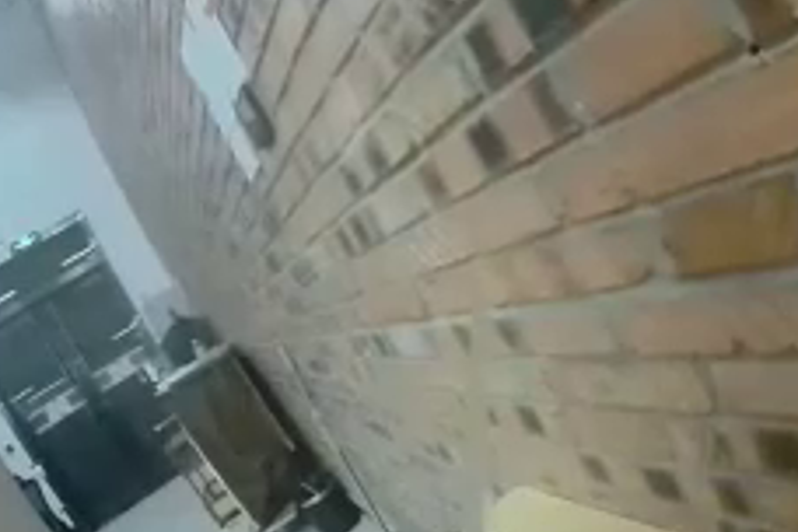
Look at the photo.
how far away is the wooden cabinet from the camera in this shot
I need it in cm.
around 252.6 centimeters

